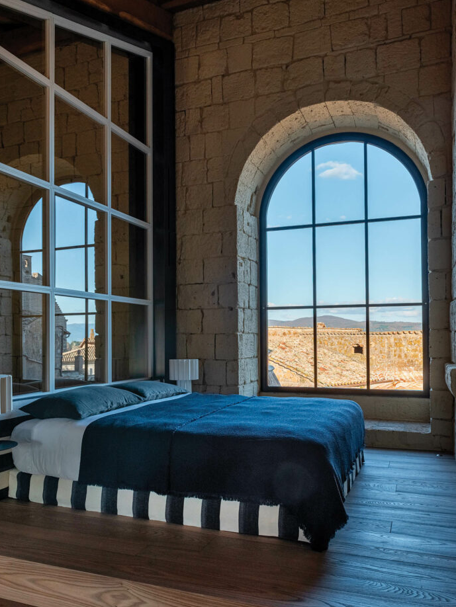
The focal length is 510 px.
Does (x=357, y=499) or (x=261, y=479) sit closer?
(x=261, y=479)

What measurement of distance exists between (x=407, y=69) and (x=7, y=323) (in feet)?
12.3

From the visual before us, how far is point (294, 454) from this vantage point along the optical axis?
2.27 m

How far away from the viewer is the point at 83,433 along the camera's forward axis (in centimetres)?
271

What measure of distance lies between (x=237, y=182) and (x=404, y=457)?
2.81 metres

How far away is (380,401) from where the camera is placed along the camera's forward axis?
4742 mm

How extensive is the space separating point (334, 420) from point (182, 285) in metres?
2.53

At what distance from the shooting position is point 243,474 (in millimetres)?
2330

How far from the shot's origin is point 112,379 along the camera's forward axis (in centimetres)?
431

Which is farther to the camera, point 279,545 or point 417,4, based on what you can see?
point 417,4

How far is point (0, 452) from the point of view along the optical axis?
9.49 ft

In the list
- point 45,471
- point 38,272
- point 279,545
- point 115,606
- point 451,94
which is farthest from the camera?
point 451,94

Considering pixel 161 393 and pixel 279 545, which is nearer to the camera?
pixel 279 545

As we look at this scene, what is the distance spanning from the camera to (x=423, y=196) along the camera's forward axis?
187 inches

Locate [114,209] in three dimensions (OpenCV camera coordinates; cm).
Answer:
(-97, -80, 435)

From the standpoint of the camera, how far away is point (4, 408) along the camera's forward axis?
2575mm

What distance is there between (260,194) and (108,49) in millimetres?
1971

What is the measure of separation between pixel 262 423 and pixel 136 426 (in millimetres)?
664

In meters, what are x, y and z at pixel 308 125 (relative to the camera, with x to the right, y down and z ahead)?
(0.77, -1.71, 4.95)

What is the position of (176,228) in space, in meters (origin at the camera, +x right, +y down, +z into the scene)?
(-0.51, -0.74, 5.07)

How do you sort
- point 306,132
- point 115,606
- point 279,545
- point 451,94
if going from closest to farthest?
point 115,606 → point 279,545 → point 451,94 → point 306,132

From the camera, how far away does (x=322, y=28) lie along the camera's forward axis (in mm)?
4599

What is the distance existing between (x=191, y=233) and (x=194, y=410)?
2.29 metres
